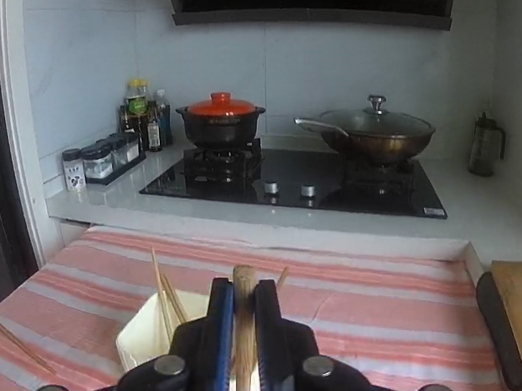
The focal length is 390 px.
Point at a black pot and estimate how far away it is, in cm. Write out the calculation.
Pixel: (222, 123)
Endpoints: (183, 120), (257, 120)
Apparent span = 257 - 183 = 74 px
True span ≈ 20.4 cm
Depth = focal length × true span / apparent span = 390 × 20.4 / 74 = 107.5 cm
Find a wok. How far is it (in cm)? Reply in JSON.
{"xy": [377, 132], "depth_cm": 86.0}
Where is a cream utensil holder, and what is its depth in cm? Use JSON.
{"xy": [147, 336], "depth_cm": 44.6}
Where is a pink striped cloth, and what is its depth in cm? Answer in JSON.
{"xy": [58, 317], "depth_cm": 59.5}
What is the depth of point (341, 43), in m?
1.168
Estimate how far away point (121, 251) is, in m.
0.807
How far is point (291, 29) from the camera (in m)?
1.195
